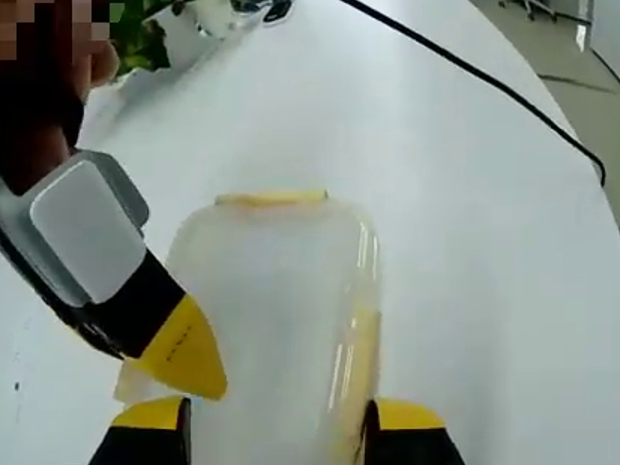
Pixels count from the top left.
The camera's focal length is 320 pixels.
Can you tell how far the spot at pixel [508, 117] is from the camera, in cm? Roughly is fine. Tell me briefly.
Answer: In this image, the depth of the spot at pixel [508, 117] is roughly 25 centimeters.
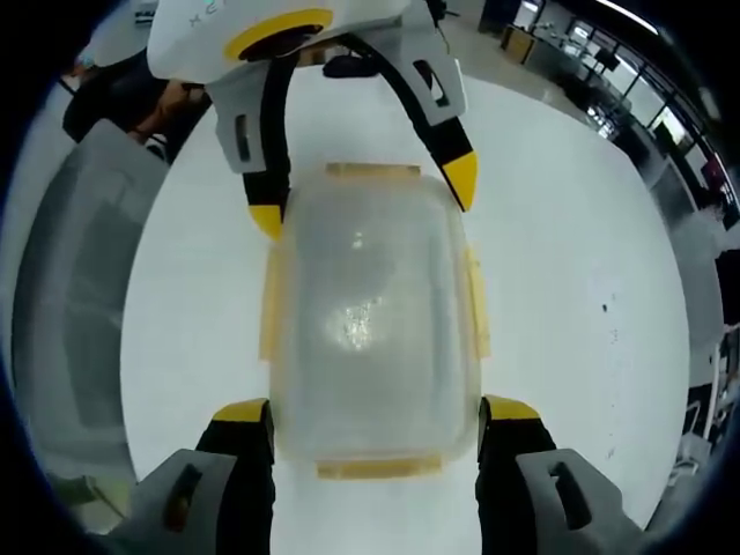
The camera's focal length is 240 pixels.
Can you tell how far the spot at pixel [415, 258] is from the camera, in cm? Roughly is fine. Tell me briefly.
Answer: In this image, the depth of the spot at pixel [415, 258] is roughly 15 centimeters.
